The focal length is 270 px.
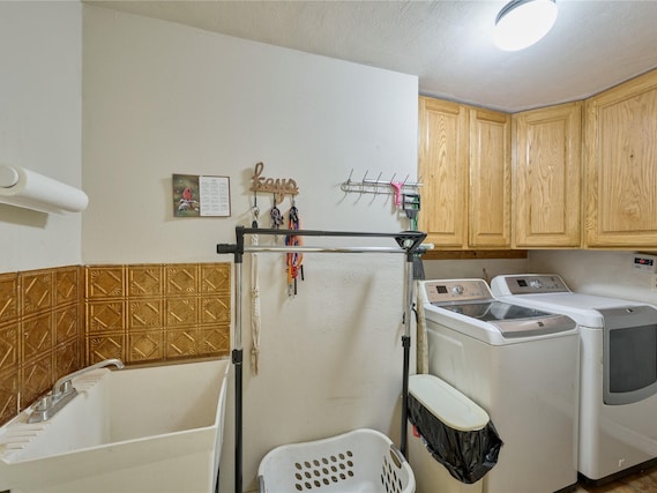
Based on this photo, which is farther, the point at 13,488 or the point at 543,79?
the point at 543,79

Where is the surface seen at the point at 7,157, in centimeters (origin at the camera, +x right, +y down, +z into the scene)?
(-90, -25, 75)

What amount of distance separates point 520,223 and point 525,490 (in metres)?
1.52

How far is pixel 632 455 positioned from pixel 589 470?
0.33m

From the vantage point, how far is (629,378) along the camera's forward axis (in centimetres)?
151

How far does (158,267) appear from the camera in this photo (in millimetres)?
1164

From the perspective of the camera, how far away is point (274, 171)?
1332mm

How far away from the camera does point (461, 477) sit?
1.17m

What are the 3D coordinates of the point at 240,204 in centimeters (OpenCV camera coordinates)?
(-42, -20, 128)

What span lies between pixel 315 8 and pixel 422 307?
1.55 m

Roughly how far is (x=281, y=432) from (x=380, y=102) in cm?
182

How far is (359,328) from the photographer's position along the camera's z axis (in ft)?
4.86

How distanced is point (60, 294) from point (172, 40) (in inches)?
44.9

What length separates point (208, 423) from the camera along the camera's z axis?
1140mm

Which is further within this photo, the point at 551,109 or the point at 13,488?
the point at 551,109

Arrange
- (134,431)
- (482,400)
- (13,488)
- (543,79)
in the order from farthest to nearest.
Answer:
(543,79), (482,400), (134,431), (13,488)

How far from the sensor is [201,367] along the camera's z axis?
3.82 ft

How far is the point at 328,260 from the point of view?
56.0 inches

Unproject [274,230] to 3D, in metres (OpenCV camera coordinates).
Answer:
(-0.22, -0.07, 1.10)

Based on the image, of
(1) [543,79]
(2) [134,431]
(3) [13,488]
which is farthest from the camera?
(1) [543,79]

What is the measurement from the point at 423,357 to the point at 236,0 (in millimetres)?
1942

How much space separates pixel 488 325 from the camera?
1300mm

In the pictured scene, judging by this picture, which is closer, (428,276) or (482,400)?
(482,400)
